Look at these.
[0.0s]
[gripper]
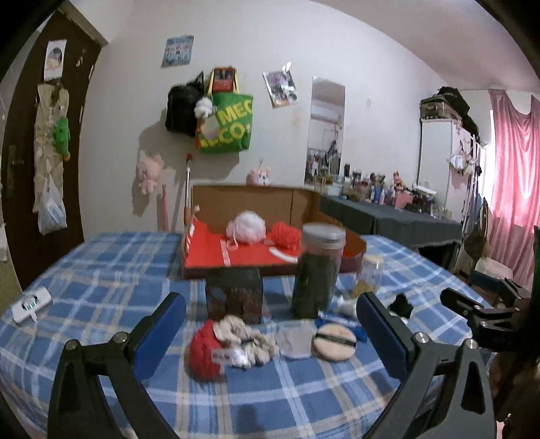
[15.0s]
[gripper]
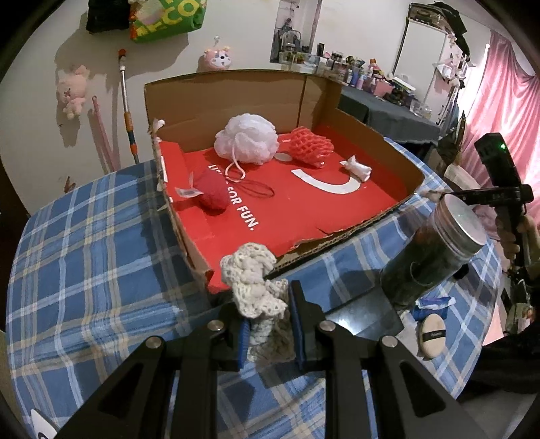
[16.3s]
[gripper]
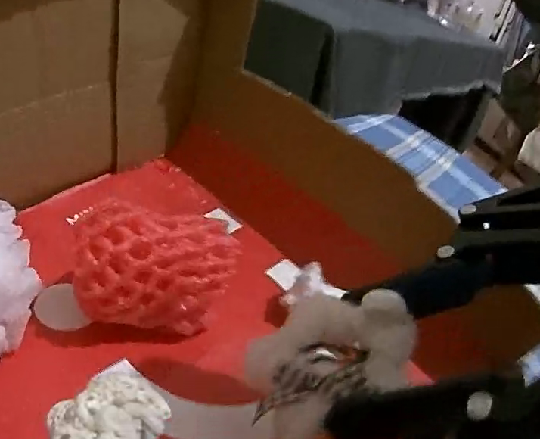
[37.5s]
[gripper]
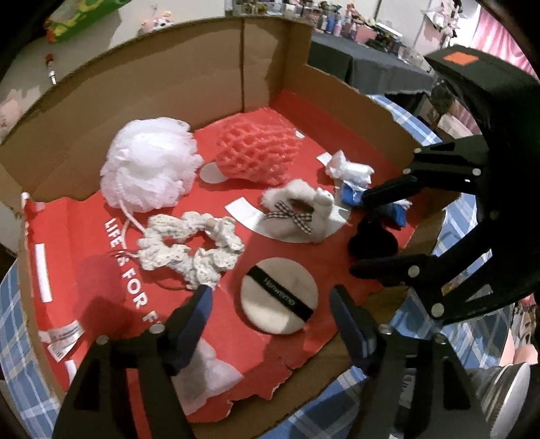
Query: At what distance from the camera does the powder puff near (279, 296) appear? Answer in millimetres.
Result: 135 mm
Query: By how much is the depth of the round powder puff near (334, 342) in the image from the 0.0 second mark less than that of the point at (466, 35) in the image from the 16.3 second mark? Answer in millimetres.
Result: 1102 mm
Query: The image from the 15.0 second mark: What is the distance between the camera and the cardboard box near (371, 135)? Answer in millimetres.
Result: 322 mm
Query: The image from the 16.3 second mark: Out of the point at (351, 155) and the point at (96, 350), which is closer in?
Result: the point at (96, 350)
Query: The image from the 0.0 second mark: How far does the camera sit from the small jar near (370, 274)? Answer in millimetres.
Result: 297 mm
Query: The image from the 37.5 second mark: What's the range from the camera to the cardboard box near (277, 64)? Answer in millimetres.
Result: 200 mm
